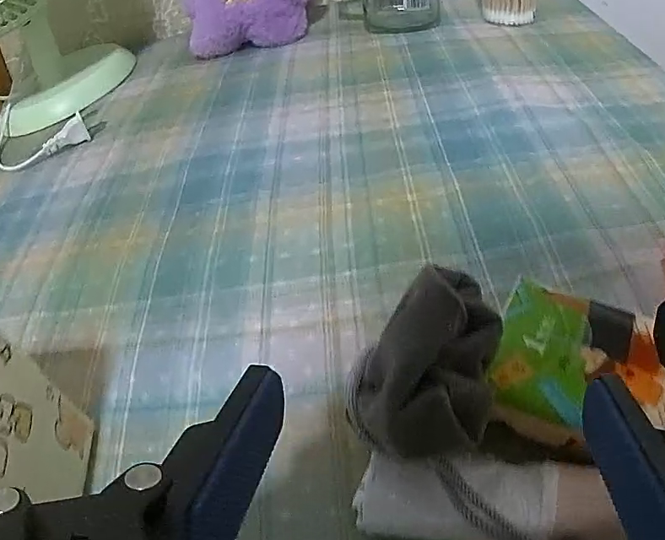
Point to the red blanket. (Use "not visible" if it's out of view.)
not visible
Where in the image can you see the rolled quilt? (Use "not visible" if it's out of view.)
not visible
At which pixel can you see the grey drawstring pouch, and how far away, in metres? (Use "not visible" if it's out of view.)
x=433, y=380, 0.13 metres
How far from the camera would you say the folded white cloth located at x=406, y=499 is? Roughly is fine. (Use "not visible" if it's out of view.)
roughly 0.15 metres
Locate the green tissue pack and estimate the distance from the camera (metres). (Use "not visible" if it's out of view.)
x=551, y=363, 0.16 metres
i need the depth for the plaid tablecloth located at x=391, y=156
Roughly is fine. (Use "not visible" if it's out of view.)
roughly 0.30 metres
